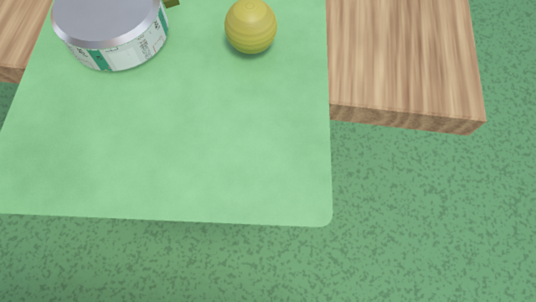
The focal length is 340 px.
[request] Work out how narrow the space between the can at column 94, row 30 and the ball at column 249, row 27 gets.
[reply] 2 inches
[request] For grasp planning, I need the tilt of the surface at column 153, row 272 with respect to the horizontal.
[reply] 0 deg
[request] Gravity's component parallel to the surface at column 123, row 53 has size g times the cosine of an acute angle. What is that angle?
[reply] 0 deg
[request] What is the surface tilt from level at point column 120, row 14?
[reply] 0 deg
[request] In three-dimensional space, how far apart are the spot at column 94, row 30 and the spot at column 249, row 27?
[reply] 5 inches
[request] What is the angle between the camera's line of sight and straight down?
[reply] 23 deg
